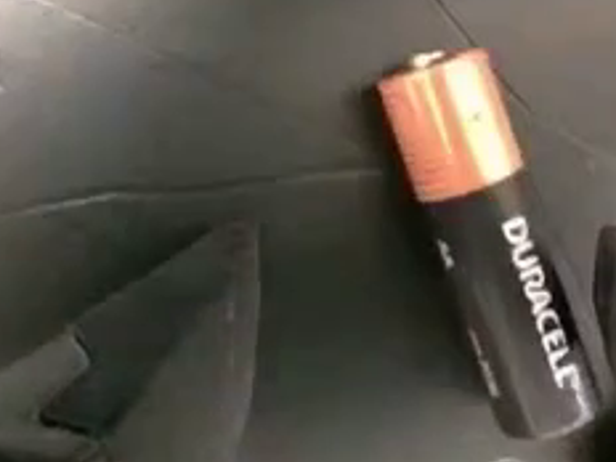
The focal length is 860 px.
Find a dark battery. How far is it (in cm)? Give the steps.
Position in the image: (455, 136)
Edges: (427, 56), (560, 434)
Apparent size = √((560 - 427)² + (434 - 56)²) = 401 px
Actual size ≈ 5.1 cm
Distance = focal length · actual size / apparent size = 860 · 5.1 / 401 = 10.9 cm
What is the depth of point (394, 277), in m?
0.119
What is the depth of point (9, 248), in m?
0.109
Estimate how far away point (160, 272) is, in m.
0.087
